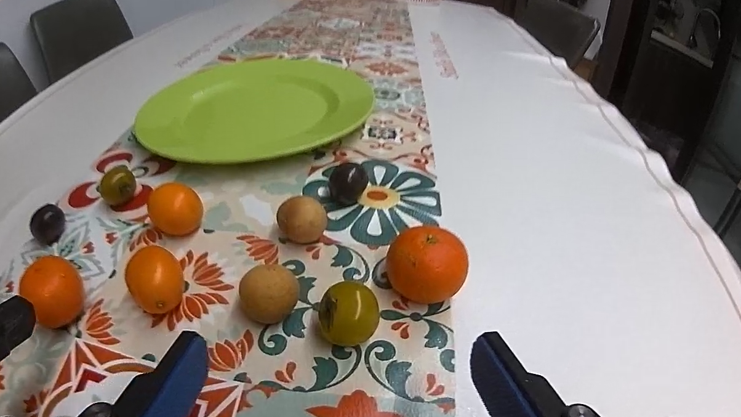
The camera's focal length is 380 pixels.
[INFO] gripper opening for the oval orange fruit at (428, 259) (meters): 0.04
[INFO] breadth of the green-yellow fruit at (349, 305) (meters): 0.03
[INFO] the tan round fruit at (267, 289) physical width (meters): 0.03
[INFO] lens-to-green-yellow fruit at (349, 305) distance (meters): 0.16
